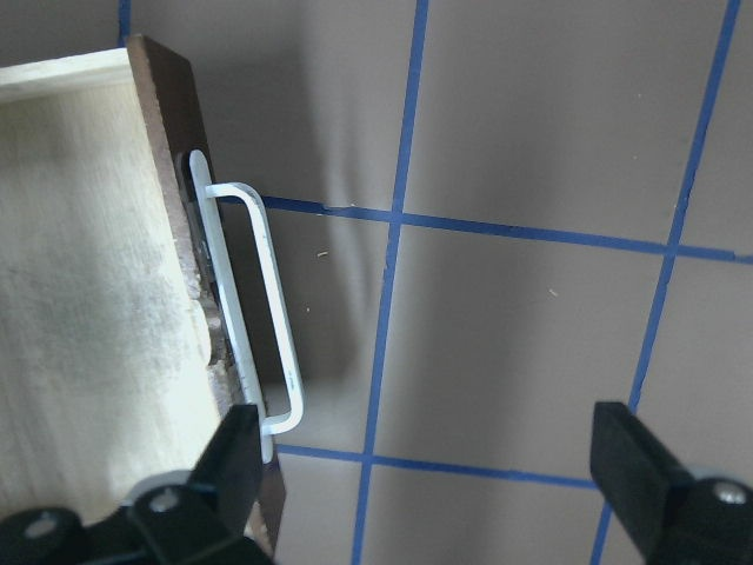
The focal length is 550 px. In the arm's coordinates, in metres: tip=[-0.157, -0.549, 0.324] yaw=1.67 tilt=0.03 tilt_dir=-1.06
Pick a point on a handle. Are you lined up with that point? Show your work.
Handle: at (273, 424)
Where the gripper would land: (416, 243)
Error right in the picture ≈ -0.095 m
Error up in the picture ≈ -0.096 m
Picture right, in the arm's axes = (cos(yaw), sin(yaw)) = (cos(1.67), sin(1.67)) = (-0.099, 0.995)
Picture up, in the arm's axes = (-sin(yaw), cos(yaw)) = (-0.995, -0.099)
Move = error right × picture right + error up × picture up = -0.095 × (-0.099, 0.995) + (-0.096) × (-0.995, -0.099) = (0.105, -0.085) m
New position = tip + move = (-0.157, -0.549) + (0.105, -0.085) = (-0.052, -0.634) m
Distance to move = √(0.105² + (-0.085)²) = 0.135 m
Lined up (within 0.02 m)? 0.135 ≥ 0.02, so no
